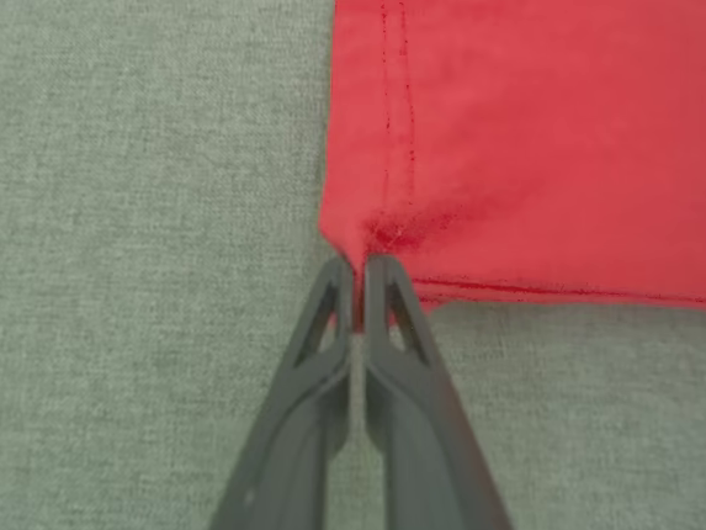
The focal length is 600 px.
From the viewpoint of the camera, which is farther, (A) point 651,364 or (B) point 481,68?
(B) point 481,68

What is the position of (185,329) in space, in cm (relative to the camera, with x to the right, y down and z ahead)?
(-3.8, 1.5, 13.7)

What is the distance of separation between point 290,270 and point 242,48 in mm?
71

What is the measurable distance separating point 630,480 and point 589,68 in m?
0.105

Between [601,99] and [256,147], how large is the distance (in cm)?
9.2

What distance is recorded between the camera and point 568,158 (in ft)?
0.483

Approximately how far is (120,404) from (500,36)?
0.135 metres

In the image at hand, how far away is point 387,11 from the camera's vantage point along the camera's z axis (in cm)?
16.9

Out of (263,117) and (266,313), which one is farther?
(263,117)

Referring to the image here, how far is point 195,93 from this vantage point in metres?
0.163

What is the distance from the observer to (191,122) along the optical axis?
0.159 meters

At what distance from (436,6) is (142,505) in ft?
0.486

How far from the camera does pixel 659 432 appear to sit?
12.9cm

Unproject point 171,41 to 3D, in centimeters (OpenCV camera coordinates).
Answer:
(-5.2, -6.5, 17.1)

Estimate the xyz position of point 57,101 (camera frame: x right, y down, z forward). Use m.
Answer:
(-0.080, -0.045, 0.161)

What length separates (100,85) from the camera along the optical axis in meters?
0.163

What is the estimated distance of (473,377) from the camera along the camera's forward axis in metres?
0.133

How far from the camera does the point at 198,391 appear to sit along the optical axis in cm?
13.2

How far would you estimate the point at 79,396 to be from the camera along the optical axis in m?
0.131

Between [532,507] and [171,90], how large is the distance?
0.137 m
